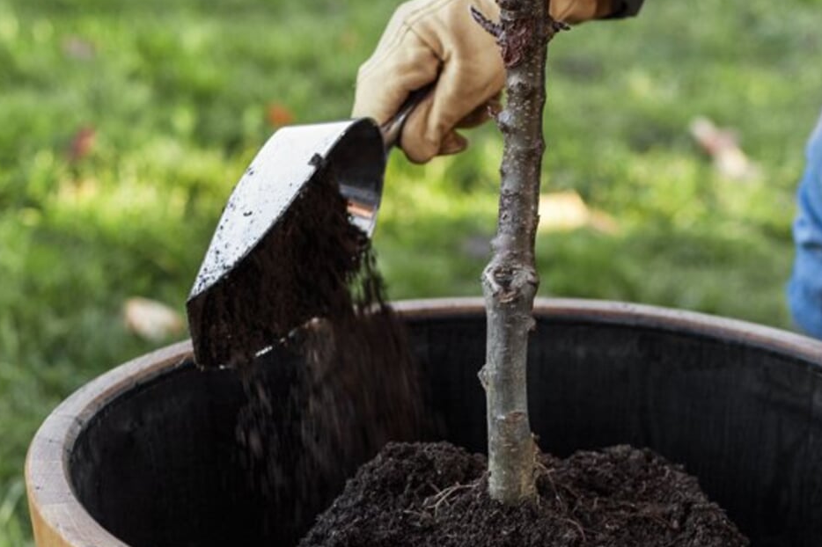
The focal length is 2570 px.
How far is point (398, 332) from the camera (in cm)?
157.9
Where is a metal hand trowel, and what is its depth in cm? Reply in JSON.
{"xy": [289, 234], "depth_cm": 144.4}
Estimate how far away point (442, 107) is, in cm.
152.6
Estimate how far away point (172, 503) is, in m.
1.557
